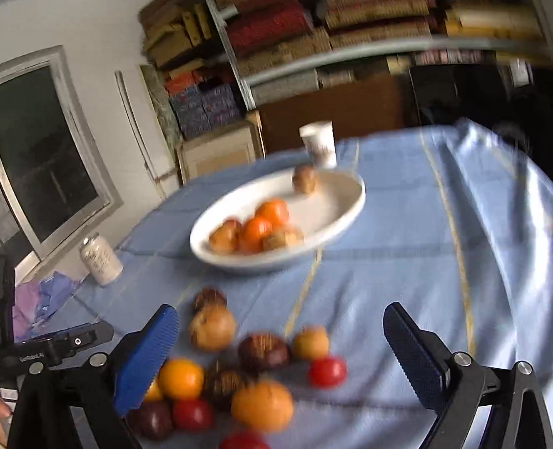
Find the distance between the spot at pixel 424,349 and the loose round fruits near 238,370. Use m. My estimate is 0.147 metres.
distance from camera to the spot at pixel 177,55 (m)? Looks like 1.368 metres.
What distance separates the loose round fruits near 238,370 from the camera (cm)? Its depth is about 17.0 centimetres.
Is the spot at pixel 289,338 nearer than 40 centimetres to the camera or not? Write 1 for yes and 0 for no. 1
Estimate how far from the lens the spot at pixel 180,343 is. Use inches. 9.3 inches.
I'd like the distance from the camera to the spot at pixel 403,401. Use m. I'd estimate 0.124 metres.
